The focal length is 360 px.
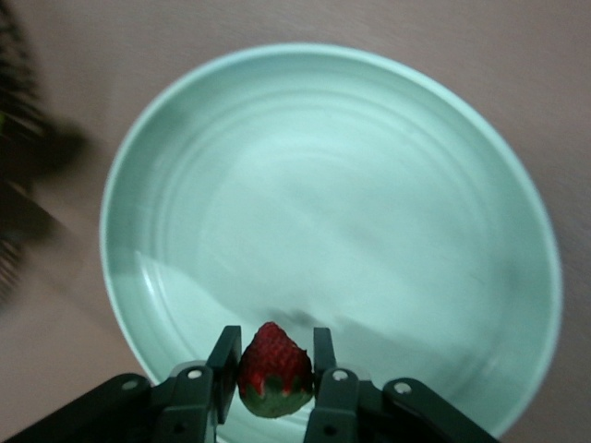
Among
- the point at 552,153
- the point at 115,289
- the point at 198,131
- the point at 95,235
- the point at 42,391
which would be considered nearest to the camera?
the point at 552,153

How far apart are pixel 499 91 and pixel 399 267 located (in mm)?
79

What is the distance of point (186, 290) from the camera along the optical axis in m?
0.192

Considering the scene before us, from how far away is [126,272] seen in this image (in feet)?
0.608

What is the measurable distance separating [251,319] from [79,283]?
12.5 cm

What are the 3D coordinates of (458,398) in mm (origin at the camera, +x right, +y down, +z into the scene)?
(71, 76, 157)

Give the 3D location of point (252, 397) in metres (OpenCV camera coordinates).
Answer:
(-0.017, 0.064, 0.133)

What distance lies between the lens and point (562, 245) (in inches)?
5.54

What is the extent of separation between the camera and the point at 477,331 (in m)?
0.150

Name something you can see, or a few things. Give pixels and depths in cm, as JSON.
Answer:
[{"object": "pale green plate", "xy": [332, 185], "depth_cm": 15.6}, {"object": "strawberry", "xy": [272, 368], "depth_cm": 13.2}]

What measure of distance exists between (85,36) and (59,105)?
41 millimetres

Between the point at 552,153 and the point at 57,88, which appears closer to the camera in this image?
the point at 552,153

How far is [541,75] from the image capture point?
128 millimetres

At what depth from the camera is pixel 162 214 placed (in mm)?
180

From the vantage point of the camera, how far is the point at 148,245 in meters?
0.185

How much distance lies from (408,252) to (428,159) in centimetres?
4.0

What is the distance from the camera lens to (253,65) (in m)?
0.136

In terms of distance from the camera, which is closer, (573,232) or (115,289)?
(573,232)
